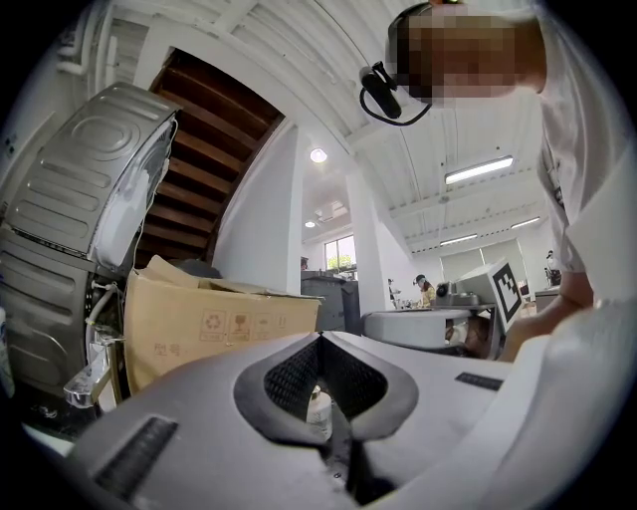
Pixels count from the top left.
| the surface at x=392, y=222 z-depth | 10.1 ft |
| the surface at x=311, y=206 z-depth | 11.5 ft |
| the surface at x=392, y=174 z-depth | 6.9 ft |
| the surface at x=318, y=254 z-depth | 14.1 ft |
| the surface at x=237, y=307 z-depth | 1.0 ft |
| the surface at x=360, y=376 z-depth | 0.2 ft |
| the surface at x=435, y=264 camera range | 15.4 ft |
